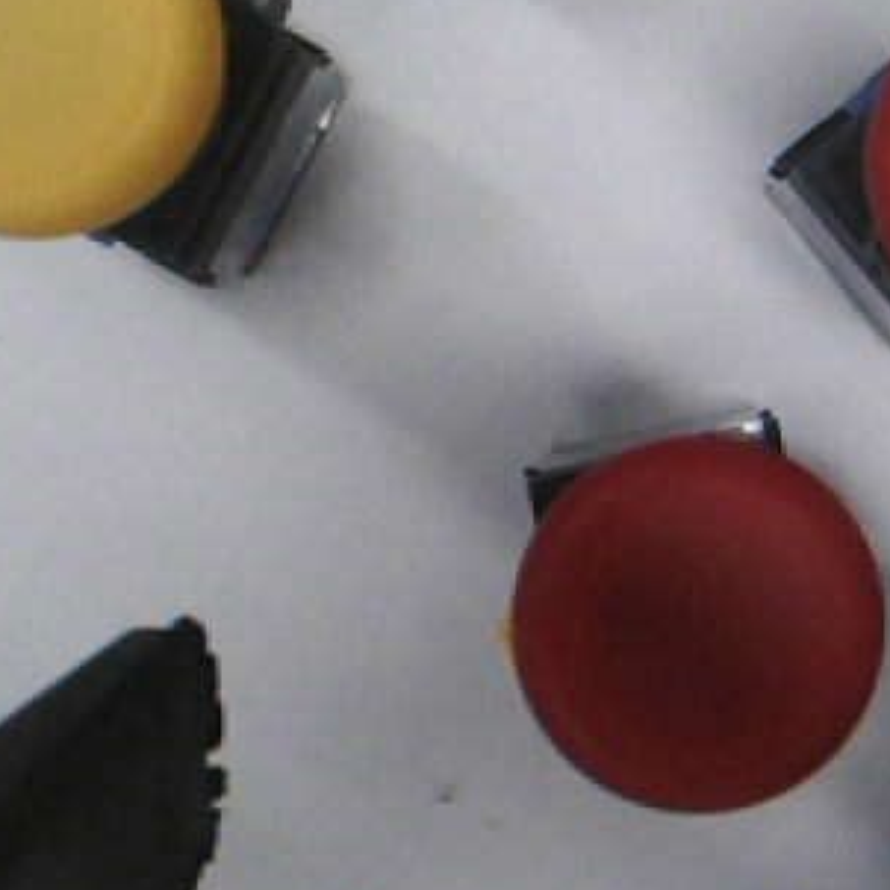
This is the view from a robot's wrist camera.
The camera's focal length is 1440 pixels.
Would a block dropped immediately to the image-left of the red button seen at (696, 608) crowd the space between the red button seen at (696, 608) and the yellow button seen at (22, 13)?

yes

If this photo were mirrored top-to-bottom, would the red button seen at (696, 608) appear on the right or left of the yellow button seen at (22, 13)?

right

